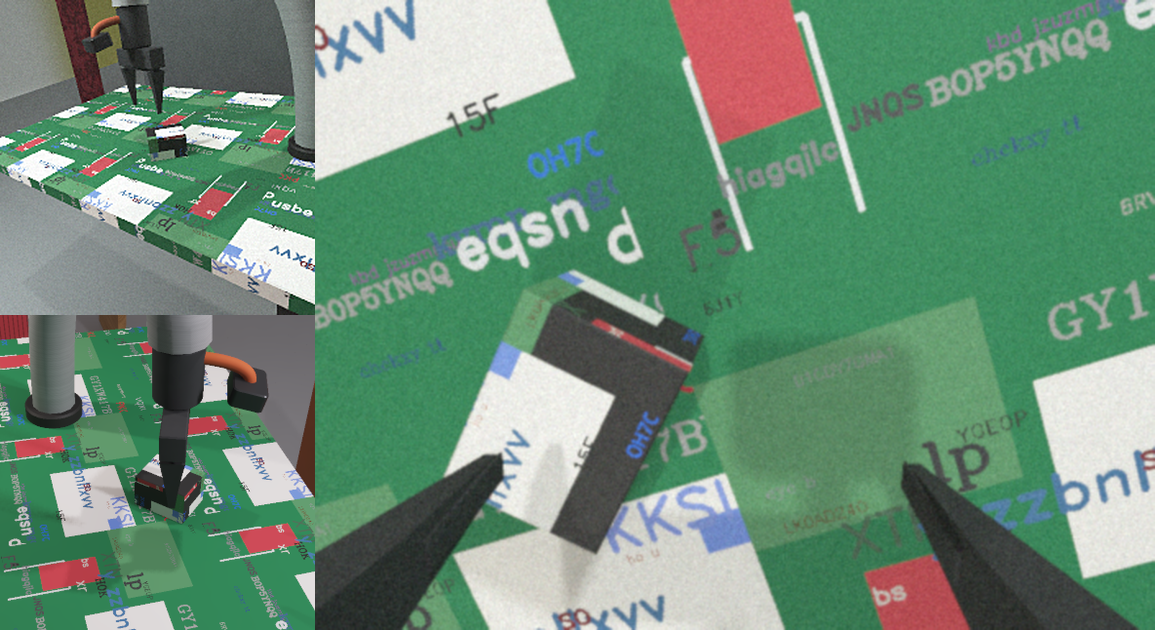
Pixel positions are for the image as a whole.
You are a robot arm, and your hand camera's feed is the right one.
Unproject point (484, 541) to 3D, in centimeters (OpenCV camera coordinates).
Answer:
(-11.2, 10.1, 24.6)

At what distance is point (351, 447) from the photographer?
239mm

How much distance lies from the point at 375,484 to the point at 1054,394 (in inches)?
11.41

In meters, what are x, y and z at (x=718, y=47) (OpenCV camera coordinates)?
(-0.006, -0.097, 0.199)

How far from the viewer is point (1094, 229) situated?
206mm

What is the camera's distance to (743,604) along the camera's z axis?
9.69 inches

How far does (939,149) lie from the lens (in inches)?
7.99

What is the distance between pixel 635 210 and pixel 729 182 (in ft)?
0.124

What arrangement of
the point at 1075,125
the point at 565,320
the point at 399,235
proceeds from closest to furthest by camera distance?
the point at 565,320 → the point at 1075,125 → the point at 399,235

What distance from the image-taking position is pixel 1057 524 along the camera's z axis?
0.758ft

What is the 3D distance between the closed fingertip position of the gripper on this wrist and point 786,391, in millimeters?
90

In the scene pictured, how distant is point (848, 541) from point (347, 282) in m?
0.235

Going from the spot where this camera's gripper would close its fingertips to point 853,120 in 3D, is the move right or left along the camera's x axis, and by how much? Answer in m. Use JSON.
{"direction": "right", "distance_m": 0.052}

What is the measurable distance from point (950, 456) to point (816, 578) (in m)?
0.079

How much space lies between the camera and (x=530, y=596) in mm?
251

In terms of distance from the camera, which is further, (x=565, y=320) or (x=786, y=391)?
(x=786, y=391)

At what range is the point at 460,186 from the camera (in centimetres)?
21.4

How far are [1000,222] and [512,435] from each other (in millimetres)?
190

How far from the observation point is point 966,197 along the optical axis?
20.6cm

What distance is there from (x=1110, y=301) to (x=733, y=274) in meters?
0.145

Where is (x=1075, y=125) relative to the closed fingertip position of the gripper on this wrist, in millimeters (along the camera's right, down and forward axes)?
(131, -108, 59)

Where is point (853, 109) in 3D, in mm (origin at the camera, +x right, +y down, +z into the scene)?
(43, -75, 201)

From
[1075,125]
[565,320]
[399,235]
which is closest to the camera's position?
[565,320]

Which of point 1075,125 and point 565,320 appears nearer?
point 565,320

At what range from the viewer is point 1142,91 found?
19.6 cm
